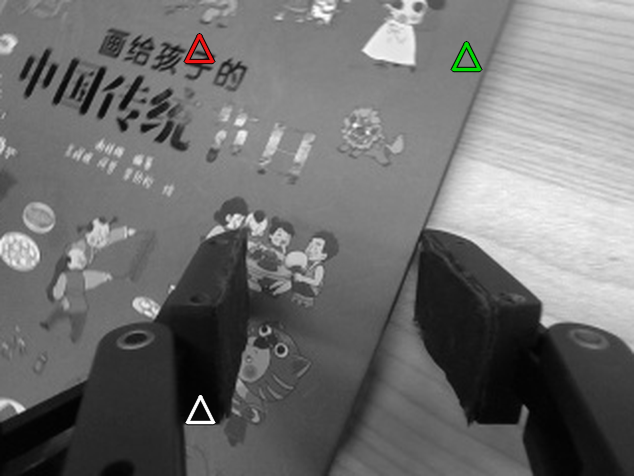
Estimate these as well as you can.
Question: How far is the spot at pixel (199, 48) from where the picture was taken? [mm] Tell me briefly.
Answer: Close to 126 millimetres.

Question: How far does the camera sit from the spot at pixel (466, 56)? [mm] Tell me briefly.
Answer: 111 millimetres.

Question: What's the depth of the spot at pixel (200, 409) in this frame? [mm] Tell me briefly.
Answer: Estimated at 71 millimetres.

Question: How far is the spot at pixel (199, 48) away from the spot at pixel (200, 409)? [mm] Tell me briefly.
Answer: The distance is about 103 millimetres.

